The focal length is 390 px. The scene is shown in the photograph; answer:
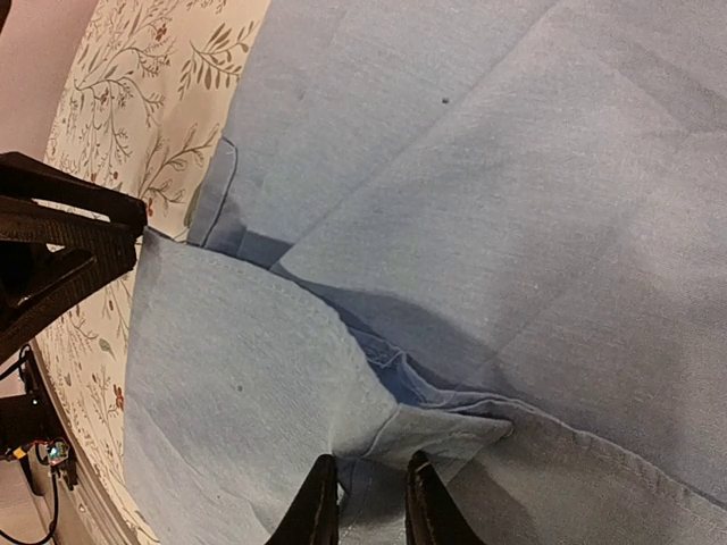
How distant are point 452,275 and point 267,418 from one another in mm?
75

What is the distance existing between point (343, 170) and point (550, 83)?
63mm

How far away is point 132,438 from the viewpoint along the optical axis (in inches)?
6.29

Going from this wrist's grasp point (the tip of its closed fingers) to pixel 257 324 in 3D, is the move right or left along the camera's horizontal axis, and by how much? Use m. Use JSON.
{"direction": "left", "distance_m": 0.036}

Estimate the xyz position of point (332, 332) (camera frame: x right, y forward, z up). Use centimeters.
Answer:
(-0.9, 10.7, -1.7)

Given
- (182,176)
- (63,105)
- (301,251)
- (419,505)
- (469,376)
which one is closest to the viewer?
(419,505)

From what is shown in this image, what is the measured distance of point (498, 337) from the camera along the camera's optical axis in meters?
0.088

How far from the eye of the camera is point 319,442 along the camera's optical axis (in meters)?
0.107

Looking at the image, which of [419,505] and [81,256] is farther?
[81,256]

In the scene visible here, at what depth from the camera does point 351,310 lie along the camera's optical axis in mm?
108

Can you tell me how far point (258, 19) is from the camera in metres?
0.152

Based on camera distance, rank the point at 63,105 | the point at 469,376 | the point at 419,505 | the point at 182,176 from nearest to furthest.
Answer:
the point at 419,505 → the point at 469,376 → the point at 182,176 → the point at 63,105

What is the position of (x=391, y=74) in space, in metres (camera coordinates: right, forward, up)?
(0.007, 0.103, 0.057)

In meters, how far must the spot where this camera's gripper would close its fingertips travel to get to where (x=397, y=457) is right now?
0.012

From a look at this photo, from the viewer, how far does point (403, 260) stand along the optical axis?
101mm

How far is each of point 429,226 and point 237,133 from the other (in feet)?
0.308

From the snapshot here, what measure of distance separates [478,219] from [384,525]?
0.082 metres

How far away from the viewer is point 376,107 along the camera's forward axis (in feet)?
0.350

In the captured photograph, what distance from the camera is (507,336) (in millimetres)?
86

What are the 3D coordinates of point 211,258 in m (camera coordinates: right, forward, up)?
(-0.054, 0.129, 0.004)

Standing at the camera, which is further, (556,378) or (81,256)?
(81,256)

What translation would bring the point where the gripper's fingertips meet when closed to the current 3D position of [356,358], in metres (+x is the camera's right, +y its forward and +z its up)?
(-0.004, 0.007, 0.029)

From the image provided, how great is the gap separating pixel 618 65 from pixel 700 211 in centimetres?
3.7

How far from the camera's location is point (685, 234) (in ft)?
0.206

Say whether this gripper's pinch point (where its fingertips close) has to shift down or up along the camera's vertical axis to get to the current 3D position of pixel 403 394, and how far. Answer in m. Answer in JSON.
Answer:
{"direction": "up", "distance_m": 0.022}

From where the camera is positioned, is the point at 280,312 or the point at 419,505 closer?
the point at 419,505

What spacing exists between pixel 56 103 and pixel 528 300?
553 millimetres
